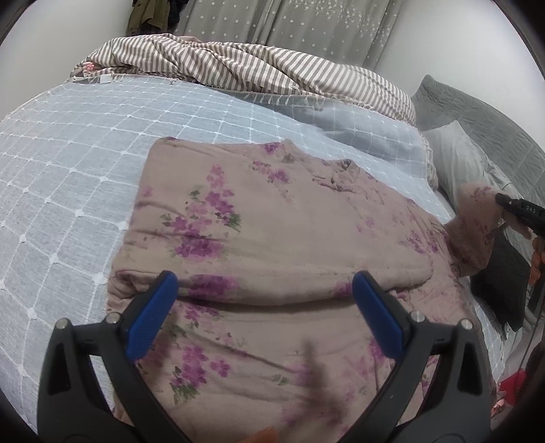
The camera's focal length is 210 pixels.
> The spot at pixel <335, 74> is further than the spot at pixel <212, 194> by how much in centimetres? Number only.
39.8
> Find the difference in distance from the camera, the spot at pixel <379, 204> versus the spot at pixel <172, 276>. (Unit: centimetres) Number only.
24.5
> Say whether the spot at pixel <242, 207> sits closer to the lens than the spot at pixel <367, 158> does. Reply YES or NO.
YES
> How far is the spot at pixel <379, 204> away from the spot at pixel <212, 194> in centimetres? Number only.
30.5
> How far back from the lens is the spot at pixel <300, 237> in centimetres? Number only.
20.1
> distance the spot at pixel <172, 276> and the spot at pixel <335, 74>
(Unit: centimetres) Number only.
79.1
